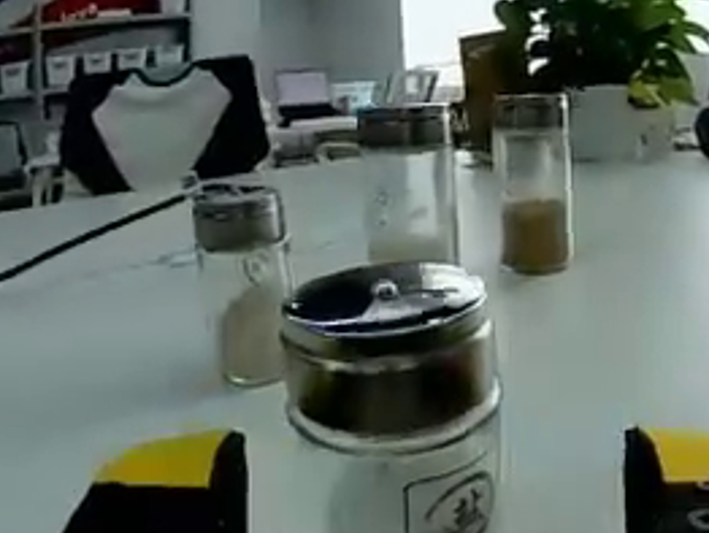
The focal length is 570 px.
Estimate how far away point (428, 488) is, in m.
0.10
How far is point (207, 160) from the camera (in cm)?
111.1
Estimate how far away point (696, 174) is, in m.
0.77
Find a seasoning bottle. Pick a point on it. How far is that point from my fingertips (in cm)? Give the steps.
Where the fingertips would meet: pixel (429, 405), depth ≈ 12.4 cm
Seasoning bottle: pixel (534, 147), depth ≈ 38.0 cm
Forward = object depth − fingertip depth = 38.0 − 12.4 = 25.6 cm
Right of the fingertips ≈ 6.6 cm
Down from the fingertips ≈ -7.7 cm
Distance = √(forward² + right² + down²) = √(25.6² + 6.6² + (-7.7)²) = 27.5 cm
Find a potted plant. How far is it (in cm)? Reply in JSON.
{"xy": [604, 39], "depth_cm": 92.5}
